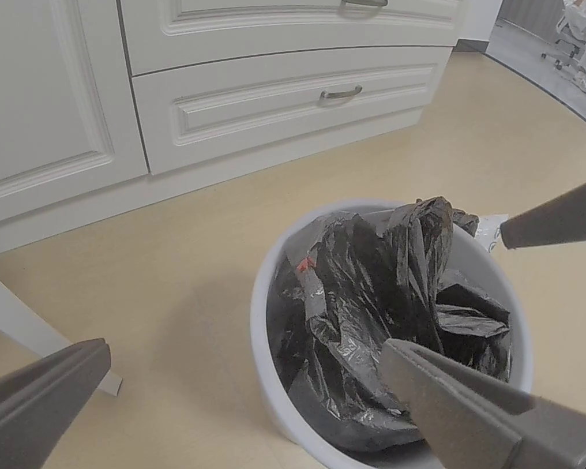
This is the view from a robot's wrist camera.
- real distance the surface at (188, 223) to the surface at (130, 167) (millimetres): 146
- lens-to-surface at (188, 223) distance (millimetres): 520
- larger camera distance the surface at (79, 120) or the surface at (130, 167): surface at (130, 167)
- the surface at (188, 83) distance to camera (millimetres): 380
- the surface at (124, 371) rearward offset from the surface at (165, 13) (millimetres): 66
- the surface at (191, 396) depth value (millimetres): 355
